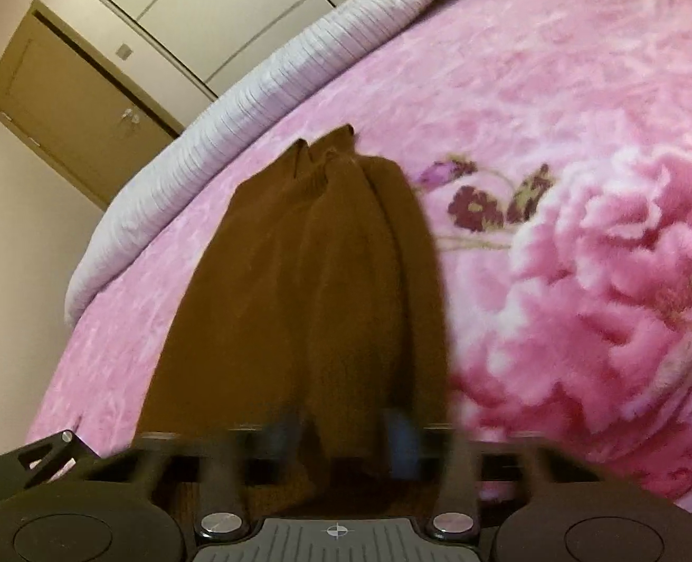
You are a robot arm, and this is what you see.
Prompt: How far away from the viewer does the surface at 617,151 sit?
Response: about 17.1 cm

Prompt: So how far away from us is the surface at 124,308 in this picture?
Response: about 76.1 cm

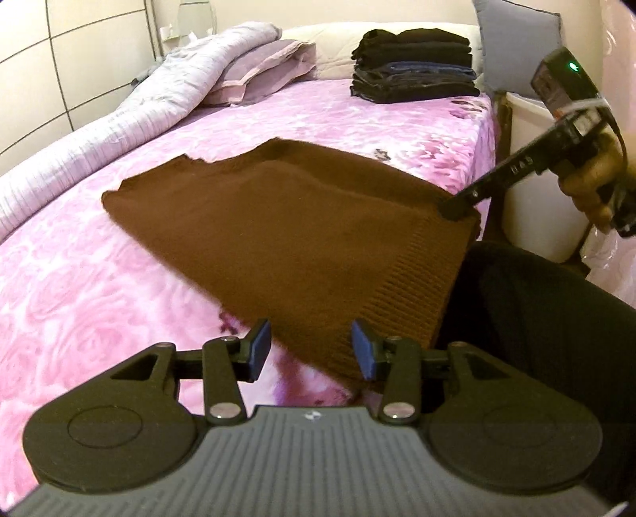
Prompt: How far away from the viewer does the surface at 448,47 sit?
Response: about 62.6 cm

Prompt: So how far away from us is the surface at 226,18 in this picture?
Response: about 137.6 cm

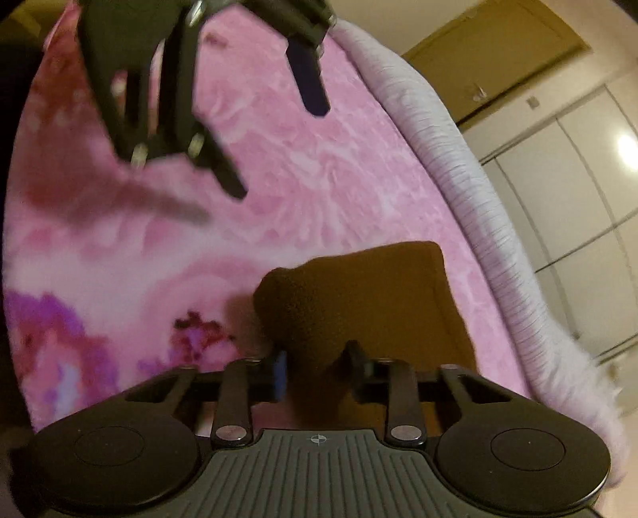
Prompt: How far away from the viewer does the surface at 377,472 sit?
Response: about 4.7 cm

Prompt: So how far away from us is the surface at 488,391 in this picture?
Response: about 7.3 cm

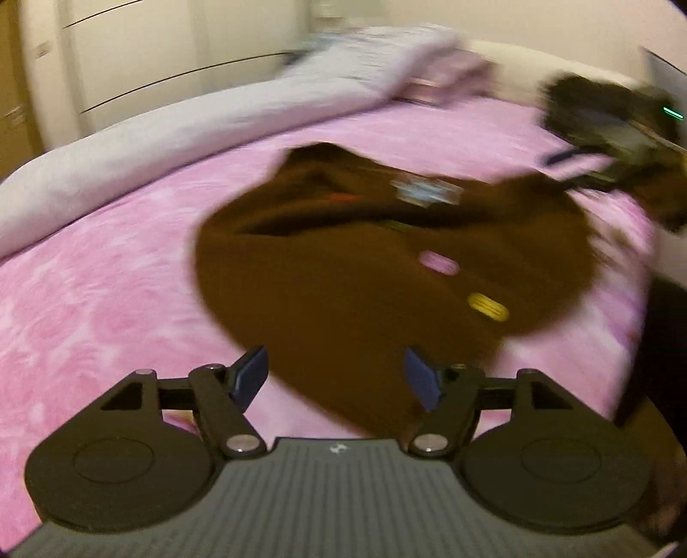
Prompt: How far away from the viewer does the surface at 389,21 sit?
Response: about 149.0 cm

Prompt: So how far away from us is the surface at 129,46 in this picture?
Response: about 128.0 cm

